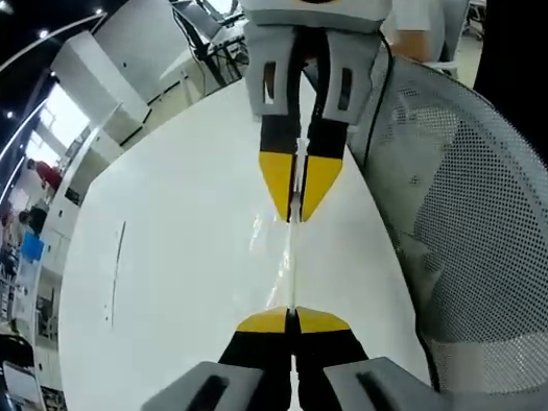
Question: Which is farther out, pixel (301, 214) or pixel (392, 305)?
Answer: pixel (392, 305)

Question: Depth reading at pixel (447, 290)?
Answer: approximately 18.4 cm

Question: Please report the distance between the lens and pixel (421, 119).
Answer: approximately 19.5 cm

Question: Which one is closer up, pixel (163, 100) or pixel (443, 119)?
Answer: pixel (443, 119)

